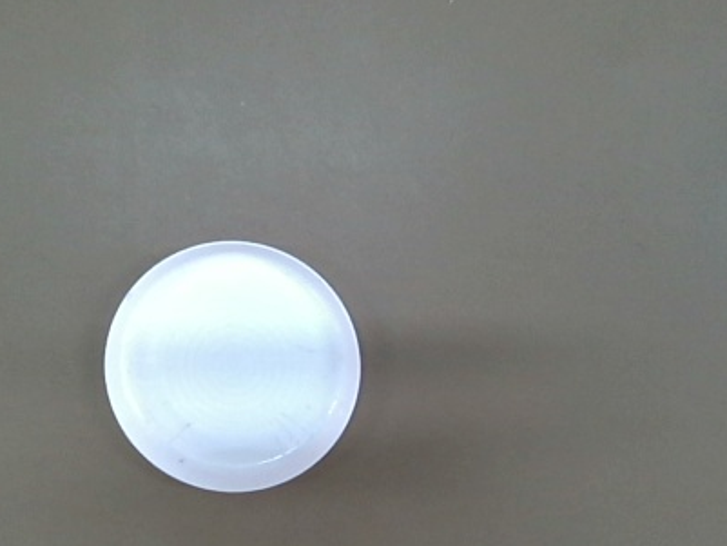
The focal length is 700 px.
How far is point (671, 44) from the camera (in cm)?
49.1
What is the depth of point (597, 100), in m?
0.497
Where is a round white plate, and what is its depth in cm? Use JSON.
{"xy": [231, 358], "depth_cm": 51.6}
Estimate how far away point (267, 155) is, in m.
0.501
